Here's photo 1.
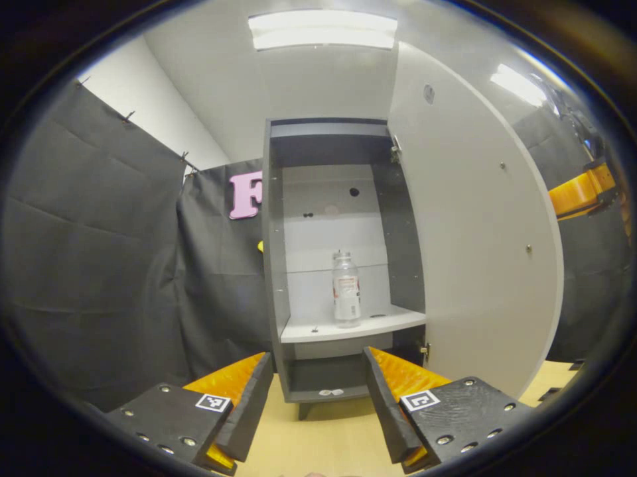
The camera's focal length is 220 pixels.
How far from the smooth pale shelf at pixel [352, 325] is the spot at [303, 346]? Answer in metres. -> 0.271 meters.
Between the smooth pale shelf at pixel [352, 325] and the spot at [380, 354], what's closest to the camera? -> The spot at [380, 354].
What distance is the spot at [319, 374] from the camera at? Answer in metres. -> 0.508 meters.
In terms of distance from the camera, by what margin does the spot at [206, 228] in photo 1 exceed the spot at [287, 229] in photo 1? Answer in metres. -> 0.350 meters.
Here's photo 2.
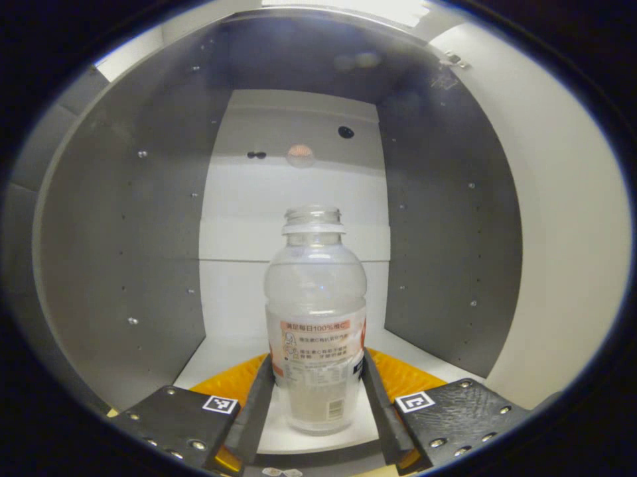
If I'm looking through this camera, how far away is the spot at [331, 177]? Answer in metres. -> 0.405 meters.
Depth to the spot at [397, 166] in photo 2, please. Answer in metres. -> 0.385 meters.
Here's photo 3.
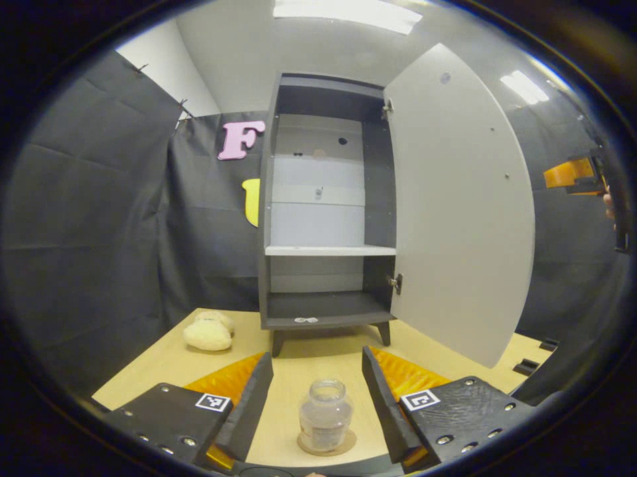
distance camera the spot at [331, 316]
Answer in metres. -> 0.538 meters.
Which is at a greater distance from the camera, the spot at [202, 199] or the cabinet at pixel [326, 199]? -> The spot at [202, 199].
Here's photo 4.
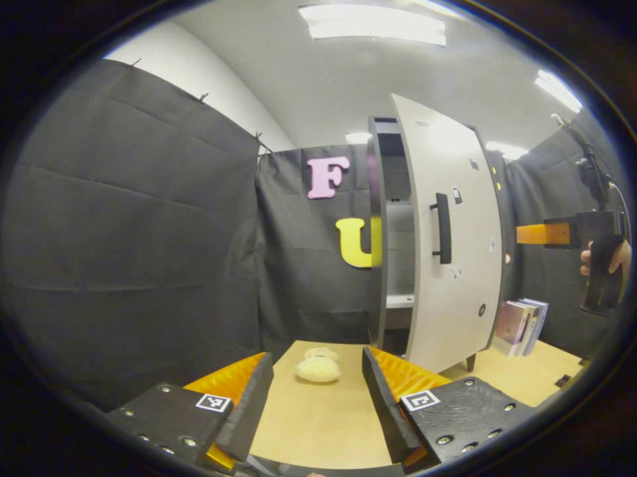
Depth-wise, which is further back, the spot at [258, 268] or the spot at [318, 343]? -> The spot at [258, 268].
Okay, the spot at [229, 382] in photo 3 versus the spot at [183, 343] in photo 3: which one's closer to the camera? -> The spot at [229, 382] in photo 3.
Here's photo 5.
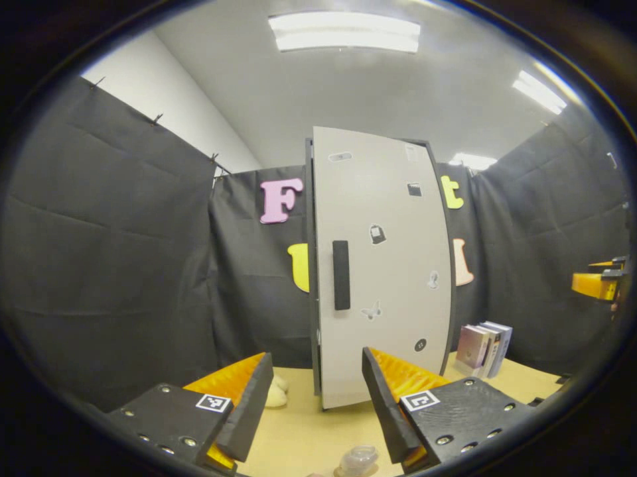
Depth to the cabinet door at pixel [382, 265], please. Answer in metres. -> 0.534 meters.
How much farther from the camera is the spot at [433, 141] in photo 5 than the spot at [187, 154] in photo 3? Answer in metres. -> 1.299 meters.
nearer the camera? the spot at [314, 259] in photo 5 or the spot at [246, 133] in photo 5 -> The spot at [314, 259] in photo 5.
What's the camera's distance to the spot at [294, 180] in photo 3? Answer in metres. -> 0.794 meters.
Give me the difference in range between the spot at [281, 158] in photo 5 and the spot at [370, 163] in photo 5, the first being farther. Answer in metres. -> 2.913 meters.
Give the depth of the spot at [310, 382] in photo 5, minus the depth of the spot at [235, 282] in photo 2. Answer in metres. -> 0.356 meters.
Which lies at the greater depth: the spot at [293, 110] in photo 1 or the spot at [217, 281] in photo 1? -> The spot at [293, 110] in photo 1.
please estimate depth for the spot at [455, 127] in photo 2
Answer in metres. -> 0.217 meters.
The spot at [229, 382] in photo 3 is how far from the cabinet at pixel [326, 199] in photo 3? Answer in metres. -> 0.779 meters.
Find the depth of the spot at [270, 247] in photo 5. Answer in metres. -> 1.216 meters.
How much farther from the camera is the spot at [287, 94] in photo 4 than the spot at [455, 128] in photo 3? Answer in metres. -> 1.910 meters.
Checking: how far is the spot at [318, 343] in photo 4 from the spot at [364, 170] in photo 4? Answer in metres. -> 1.229 meters.
